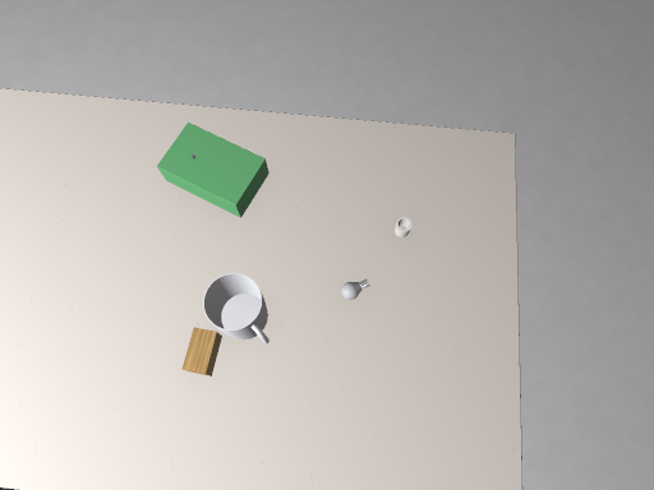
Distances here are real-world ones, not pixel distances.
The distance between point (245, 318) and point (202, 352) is 4.1 inches.
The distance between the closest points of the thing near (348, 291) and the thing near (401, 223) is 4.5 inches.
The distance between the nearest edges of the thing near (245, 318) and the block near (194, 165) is 6.0 inches.
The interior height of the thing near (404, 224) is 1.3 inches.
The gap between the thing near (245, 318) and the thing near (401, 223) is 11.4 inches.
